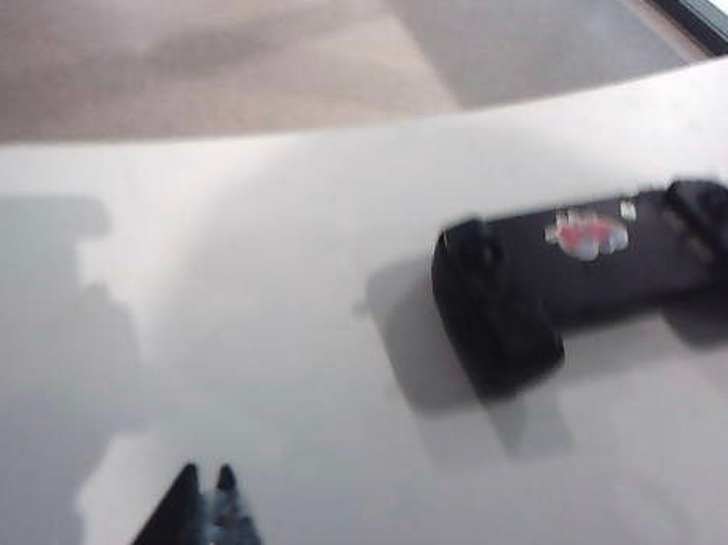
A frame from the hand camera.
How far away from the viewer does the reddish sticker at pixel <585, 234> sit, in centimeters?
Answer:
45.5 centimeters
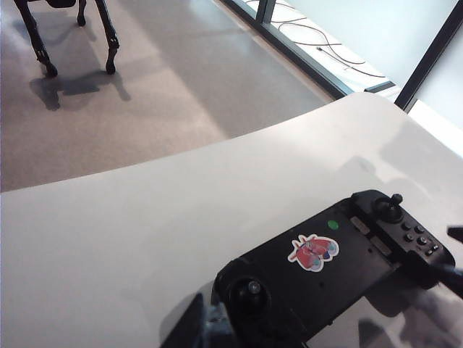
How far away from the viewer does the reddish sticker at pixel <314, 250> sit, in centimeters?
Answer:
29.7 centimeters
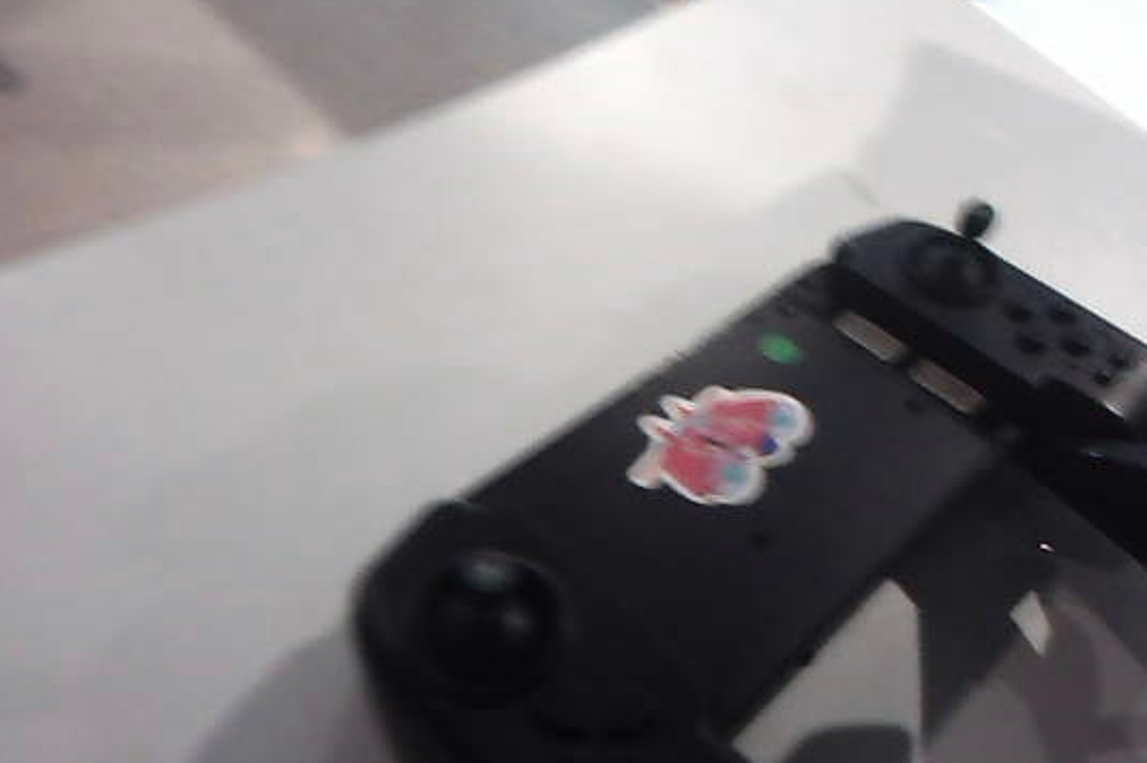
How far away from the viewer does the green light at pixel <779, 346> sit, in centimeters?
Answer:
26.3 centimeters
